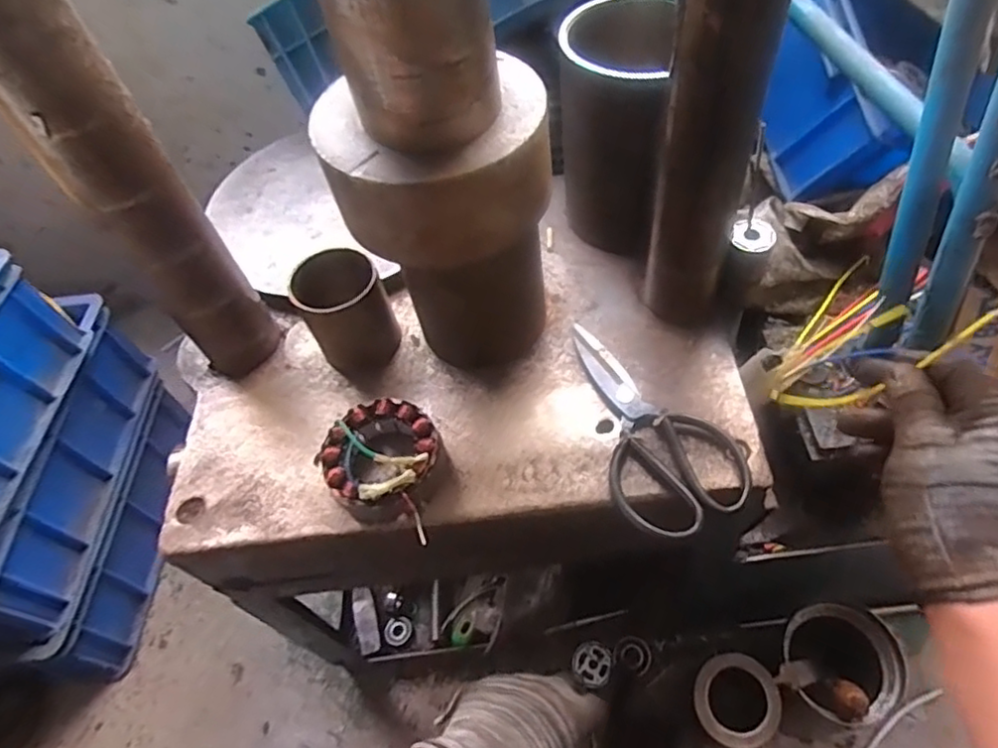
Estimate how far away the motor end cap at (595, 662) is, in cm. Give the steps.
Endpoints: (592, 640), (592, 690)
Physical size ≈ 6.4 cm
Apparent size = 690 − 640 = 50 px
Focal length ≈ 630 px
Depth = focal length × physical size ÷ apparent size = 630 × 6.4 ÷ 50 = 80.6 cm
